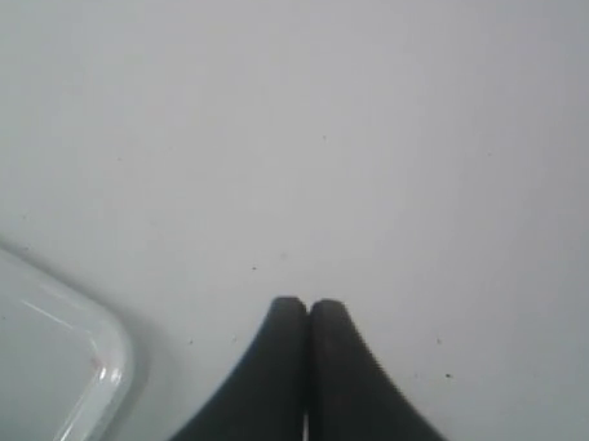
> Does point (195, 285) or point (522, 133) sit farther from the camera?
Point (522, 133) lies farther out.
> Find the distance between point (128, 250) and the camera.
It's about 35.6 centimetres away.
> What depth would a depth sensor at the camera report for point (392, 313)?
Around 37.5 centimetres.
